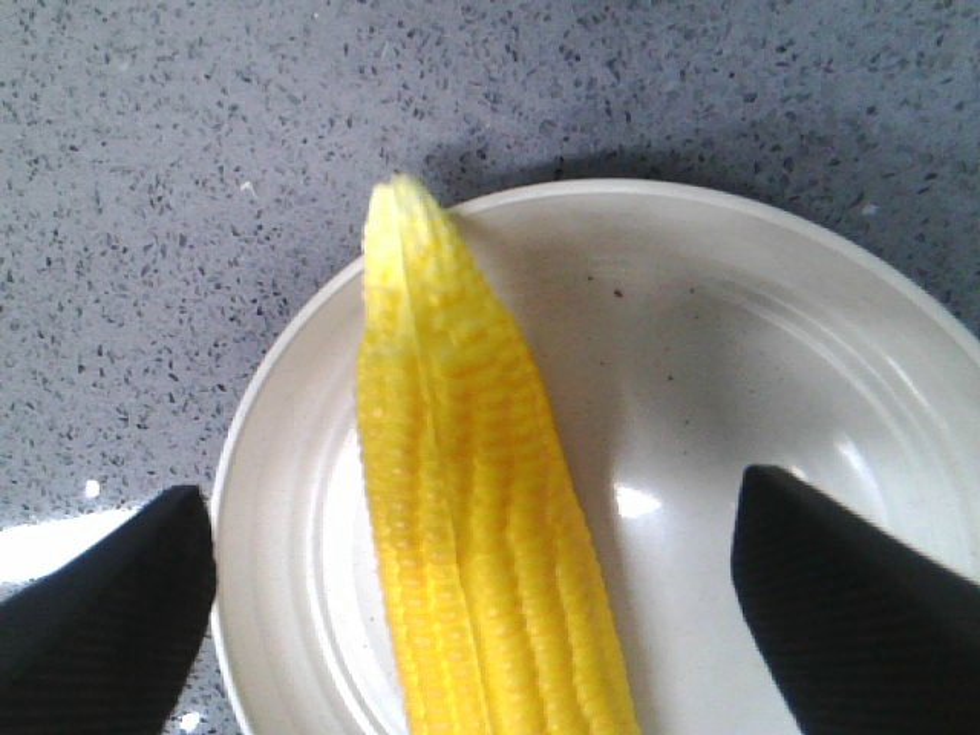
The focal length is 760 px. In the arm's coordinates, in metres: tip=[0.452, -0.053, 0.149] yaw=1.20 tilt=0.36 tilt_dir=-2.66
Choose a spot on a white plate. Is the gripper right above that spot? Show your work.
White plate: at (712, 336)
Spot straight below the gripper: (515, 462)
Offset right in the image ≈ 0.038 m
Offset up in the image ≈ 0.022 m
Image right, in the arm's axes = (cos(yaw), sin(yaw)) = (cos(1.20), sin(1.20)) = (0.362, 0.932)
Image up, in the arm's axes = (-sin(yaw), cos(yaw)) = (-0.932, 0.362)
Move = offset right × image right + offset up × image up = 0.038 × (0.362, 0.932) + 0.022 × (-0.932, 0.362) = (-0.007, 0.043) m
Goal = tip + move = (0.452, -0.053) + (-0.007, 0.043) = (0.445, -0.010) m
Distance to move = √((-0.007)² + 0.043²) = 0.044 m
Lined up (within 0.02 m)? 0.044 ≥ 0.02, so no
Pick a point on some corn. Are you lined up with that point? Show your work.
Corn: at (506, 639)
Spot straight below the gripper: (515, 462)
Offset right in the image ≈ -0.001 m
Offset up in the image ≈ -0.036 m
Image right, in the arm's axes = (cos(yaw), sin(yaw)) = (cos(1.20), sin(1.20)) = (0.362, 0.932)
Image up, in the arm's axes = (-sin(yaw), cos(yaw)) = (-0.932, 0.362)
Move = offset right × image right + offset up × image up = -0.001 × (0.362, 0.932) + (-0.036) × (-0.932, 0.362) = (0.033, -0.014) m
Goal = tip + move = (0.452, -0.053) + (0.033, -0.014) = (0.485, -0.067) m
Distance to move = √(0.033² + (-0.014)²) = 0.036 m
Lined up (within 0.02 m)? 0.036 ≥ 0.02, so no
